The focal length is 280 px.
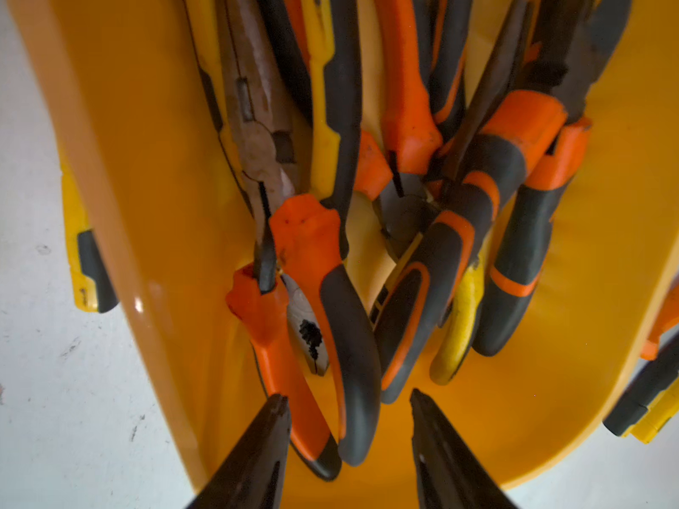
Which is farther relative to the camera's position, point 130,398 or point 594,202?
point 130,398

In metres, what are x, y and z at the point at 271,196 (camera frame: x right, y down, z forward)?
(-0.021, -0.017, 0.087)

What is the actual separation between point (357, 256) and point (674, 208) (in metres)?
0.11

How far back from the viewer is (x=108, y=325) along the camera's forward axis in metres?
0.13

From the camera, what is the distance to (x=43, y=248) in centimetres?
11.3

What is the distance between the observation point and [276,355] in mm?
112

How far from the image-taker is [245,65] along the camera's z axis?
0.08m

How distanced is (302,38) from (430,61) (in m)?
0.05

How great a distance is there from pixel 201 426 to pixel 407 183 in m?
0.10

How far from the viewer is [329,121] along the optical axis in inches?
3.18

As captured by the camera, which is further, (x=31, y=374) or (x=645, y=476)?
(x=645, y=476)

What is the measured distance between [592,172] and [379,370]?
4.33 inches

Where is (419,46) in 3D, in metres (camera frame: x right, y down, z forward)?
(0.027, -0.066, 0.094)

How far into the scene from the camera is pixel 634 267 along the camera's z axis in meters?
0.10

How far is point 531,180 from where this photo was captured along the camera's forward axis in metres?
0.11

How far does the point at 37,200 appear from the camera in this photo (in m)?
0.11

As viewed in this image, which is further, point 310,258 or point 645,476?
point 645,476

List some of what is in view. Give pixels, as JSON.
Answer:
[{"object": "storage box", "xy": [599, 308]}]
